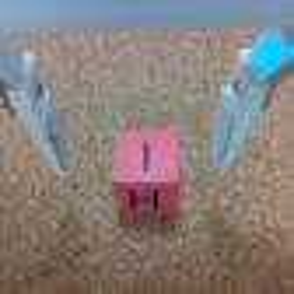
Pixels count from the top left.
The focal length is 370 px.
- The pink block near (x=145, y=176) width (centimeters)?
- 3.3 cm
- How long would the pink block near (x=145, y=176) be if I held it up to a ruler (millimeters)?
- 48 mm
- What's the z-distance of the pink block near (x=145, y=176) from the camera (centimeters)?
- 19.2 cm
